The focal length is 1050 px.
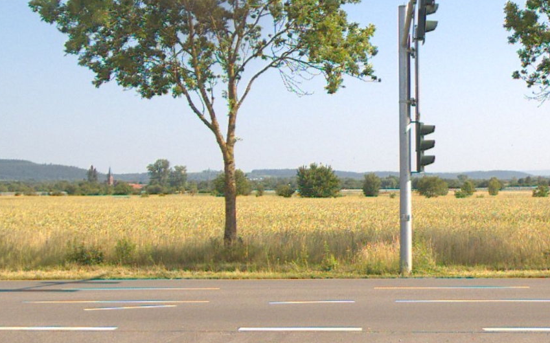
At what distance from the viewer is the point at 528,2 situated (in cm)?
3640

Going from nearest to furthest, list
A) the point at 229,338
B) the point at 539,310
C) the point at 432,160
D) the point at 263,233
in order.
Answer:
the point at 229,338 < the point at 539,310 < the point at 432,160 < the point at 263,233

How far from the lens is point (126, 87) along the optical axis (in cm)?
3598

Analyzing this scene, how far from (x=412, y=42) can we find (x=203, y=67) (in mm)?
15509

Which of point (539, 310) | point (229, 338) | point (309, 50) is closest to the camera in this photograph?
point (229, 338)

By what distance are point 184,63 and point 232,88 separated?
176cm

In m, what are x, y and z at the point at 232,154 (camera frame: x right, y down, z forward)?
(-1.34, -0.50, 33.62)

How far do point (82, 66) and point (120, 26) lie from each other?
115 inches

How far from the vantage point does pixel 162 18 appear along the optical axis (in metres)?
37.0

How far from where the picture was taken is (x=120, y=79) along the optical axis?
35.9 metres

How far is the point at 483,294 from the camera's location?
1776cm

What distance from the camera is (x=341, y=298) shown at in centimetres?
1725

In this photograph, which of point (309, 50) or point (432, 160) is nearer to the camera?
point (432, 160)

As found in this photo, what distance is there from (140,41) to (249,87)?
5.17 metres

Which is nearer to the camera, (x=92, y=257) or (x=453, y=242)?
(x=92, y=257)

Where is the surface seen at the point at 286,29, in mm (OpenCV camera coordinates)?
(377, -4076, 31809)

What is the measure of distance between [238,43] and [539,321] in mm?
21599

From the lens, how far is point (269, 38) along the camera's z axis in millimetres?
32188

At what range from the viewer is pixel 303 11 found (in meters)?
32.4

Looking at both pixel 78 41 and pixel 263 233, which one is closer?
pixel 78 41

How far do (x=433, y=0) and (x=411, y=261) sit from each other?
7.86m

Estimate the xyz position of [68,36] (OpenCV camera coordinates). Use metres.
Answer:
(-6.15, -3.85, 32.41)

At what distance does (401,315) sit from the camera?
46.3ft
